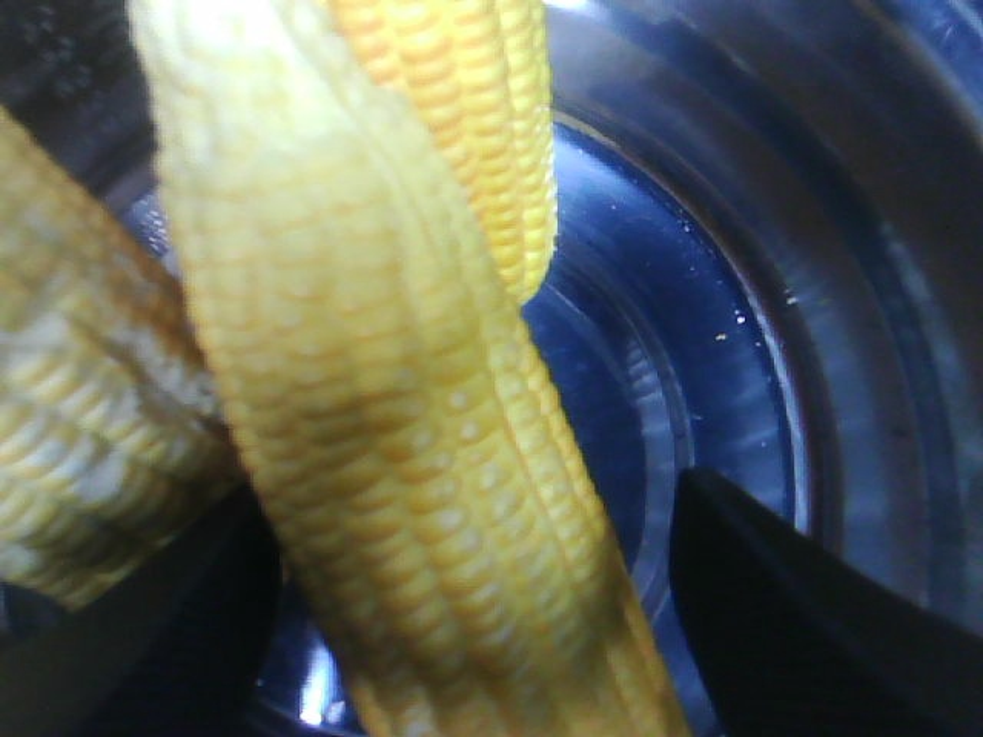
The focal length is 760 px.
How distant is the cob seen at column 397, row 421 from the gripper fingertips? around 41 millimeters
